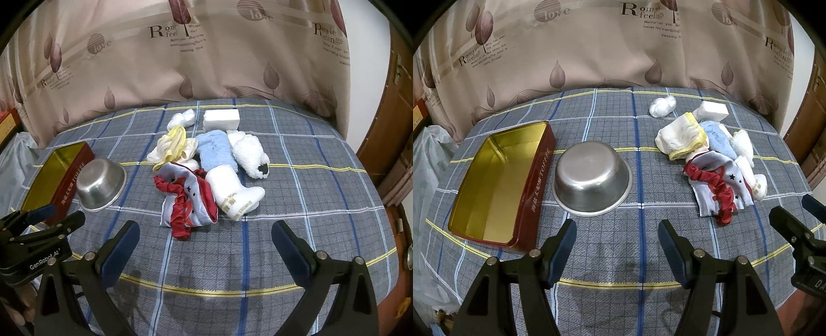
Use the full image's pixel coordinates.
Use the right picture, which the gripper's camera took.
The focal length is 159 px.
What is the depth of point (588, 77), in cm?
40.0
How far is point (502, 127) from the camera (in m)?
0.365
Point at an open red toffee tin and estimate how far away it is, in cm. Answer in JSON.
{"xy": [498, 181], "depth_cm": 25.5}
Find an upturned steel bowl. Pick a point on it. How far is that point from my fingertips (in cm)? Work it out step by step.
Where the fingertips would meet: at (616, 219), depth ~ 13.1 cm
Upturned steel bowl: at (592, 178), depth ~ 19.9 cm
Forward = object depth - fingertip depth = 19.9 - 13.1 = 6.8 cm
Right of the fingertips ~ -3.0 cm
Down from the fingertips ~ -3.4 cm
Total distance = sqrt(forward**2 + right**2 + down**2) = sqrt(6.8**2 + (-3.0)**2 + (-3.4)**2) = 8.2 cm
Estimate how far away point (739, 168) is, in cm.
18.9
